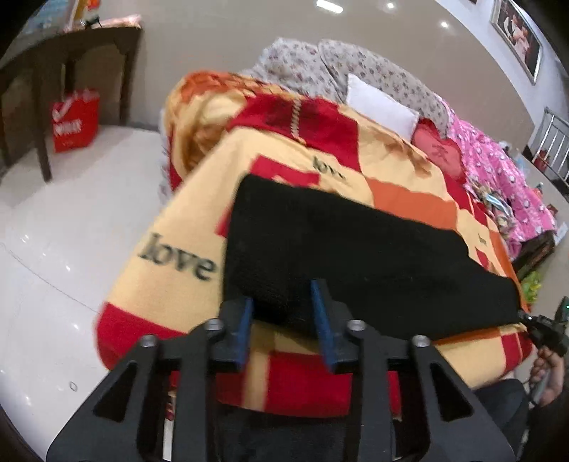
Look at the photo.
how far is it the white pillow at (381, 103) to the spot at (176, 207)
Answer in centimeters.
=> 101 centimeters.
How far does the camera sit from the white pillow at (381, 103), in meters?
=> 0.80 meters.
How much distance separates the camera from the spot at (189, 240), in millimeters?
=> 152 millimeters.
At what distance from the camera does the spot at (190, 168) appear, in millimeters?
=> 454 millimeters.
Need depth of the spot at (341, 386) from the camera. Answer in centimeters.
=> 11 centimeters.
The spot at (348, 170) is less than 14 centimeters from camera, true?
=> No.
